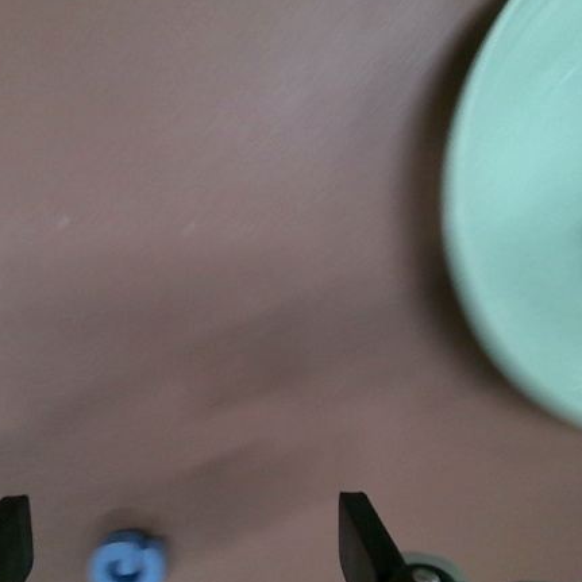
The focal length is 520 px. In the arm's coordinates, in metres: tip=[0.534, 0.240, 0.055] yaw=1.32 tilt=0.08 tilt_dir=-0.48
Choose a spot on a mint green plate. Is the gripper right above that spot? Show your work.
Mint green plate: pixel (550, 127)
Going straight down, the gripper lands at: (195, 424)
Gap right in the image: about 0.137 m
Gap up in the image: about 0.120 m
Image right, in the arm's axes = (cos(yaw), sin(yaw)) = (cos(1.32), sin(1.32)) = (0.248, 0.969)
Image up, in the arm's axes = (-sin(yaw), cos(yaw)) = (-0.969, 0.248)
Move = gap right * image right + gap up * image up = 0.137 * (0.248, 0.969) + 0.120 * (-0.969, 0.248) = (-0.082, 0.163) m
Goal = tip + move = (0.534, 0.240) + (-0.082, 0.163) = (0.452, 0.403) m
Length of the move = sqrt((-0.082)^2 + 0.163^2) = 0.182 m
Lined up (within 0.02 m)? 0.182 >= 0.02, so no
